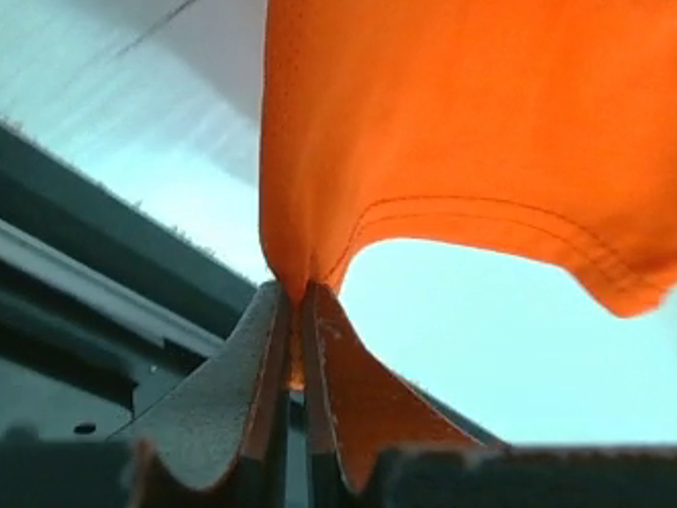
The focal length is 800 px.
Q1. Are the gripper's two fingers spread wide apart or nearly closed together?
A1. Nearly closed together

Q2. Which of these two is further from the camera: the cloth near [525, 7], pixel [331, 394]?
A2. cloth near [525, 7]

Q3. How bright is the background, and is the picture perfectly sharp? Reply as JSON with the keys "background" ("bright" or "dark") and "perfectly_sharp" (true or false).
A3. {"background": "bright", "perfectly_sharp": false}

Q4. At what distance from the camera does pixel [394, 323] appear, in cm? A rough figure will do. Number only.
A4. 23

Q5. Which one is more in the foreground, pixel [206, 274] or pixel [270, 305]?
A5. pixel [270, 305]

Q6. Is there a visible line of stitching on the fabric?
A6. Yes, along its curved edge

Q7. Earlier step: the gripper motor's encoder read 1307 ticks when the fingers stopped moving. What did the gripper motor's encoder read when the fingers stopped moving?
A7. The encoder read 1307 ticks.

